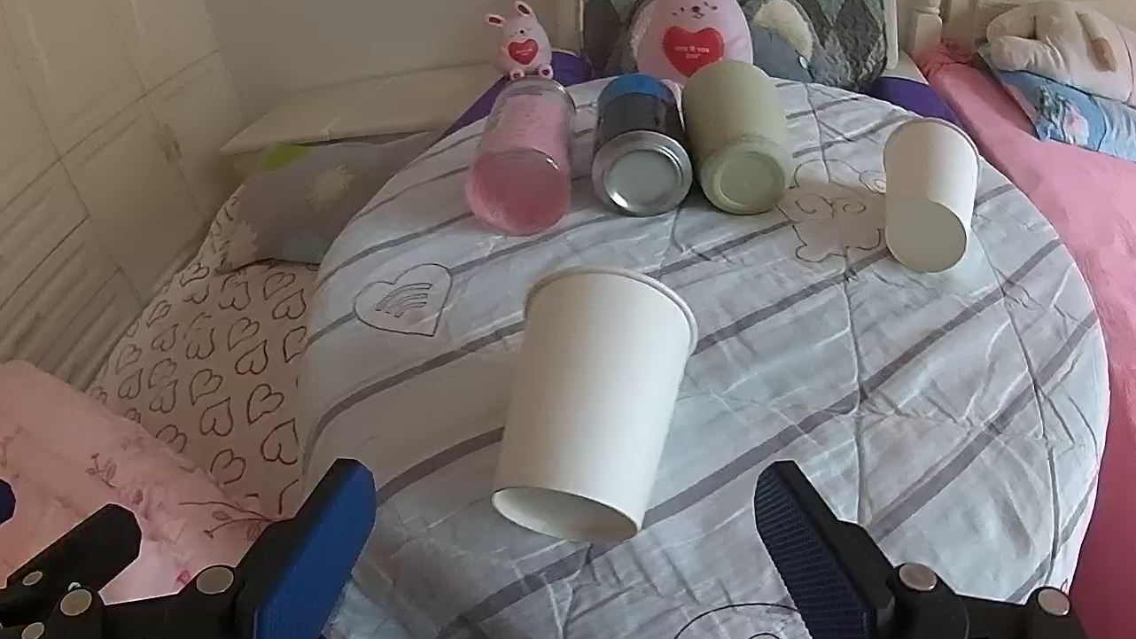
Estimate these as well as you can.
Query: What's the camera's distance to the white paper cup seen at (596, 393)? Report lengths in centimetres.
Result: I'd say 17.8 centimetres.
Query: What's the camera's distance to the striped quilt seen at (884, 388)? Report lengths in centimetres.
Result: I'd say 21.8 centimetres.
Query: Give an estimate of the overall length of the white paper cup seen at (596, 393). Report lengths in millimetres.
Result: 104 millimetres end to end.
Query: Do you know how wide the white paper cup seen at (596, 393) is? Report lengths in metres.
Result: Roughly 0.057 metres.
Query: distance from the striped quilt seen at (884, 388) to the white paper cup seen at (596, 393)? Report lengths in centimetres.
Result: I get 14.2 centimetres.
